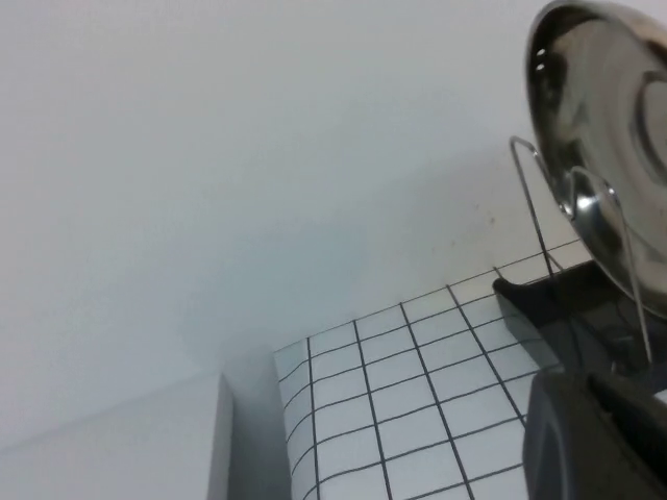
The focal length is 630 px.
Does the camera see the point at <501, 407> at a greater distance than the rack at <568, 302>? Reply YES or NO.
NO

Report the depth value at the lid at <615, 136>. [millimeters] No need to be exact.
455 millimetres

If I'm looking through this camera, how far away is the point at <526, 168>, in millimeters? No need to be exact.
596 millimetres

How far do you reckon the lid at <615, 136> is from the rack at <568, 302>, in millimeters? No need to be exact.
160 millimetres

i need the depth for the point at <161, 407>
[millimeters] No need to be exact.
615 millimetres

